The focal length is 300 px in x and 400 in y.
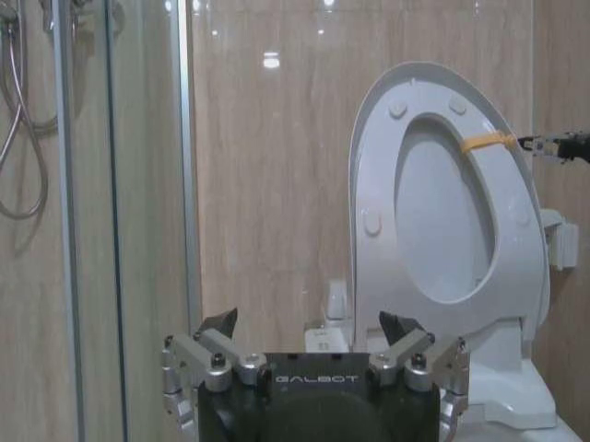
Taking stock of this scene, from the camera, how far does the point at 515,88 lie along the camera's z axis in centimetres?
94.6

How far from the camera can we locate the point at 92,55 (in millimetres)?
502

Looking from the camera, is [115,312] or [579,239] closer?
[115,312]

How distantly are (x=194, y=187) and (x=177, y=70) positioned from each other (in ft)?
0.83

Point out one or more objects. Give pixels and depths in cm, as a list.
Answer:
- lid (442, 198): 66.6 cm

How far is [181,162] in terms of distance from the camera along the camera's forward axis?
85.2 centimetres

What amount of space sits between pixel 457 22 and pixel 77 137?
1.06m

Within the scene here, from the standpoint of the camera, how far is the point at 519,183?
1.982 feet

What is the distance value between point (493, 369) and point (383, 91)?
1.603 feet

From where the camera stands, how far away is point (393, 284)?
0.57 m

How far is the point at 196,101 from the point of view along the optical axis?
2.973ft

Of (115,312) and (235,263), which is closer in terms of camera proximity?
(115,312)

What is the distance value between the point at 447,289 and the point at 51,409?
112.3 centimetres

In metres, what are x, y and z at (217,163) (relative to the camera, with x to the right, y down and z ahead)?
(-0.235, -0.142, 0.906)

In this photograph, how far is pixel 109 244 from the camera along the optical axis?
1.589 feet

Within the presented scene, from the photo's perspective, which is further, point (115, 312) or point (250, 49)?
point (250, 49)

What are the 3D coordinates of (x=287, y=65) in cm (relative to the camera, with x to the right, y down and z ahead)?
(-2.3, -37.0, 91.8)

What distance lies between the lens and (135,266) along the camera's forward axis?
0.59 meters
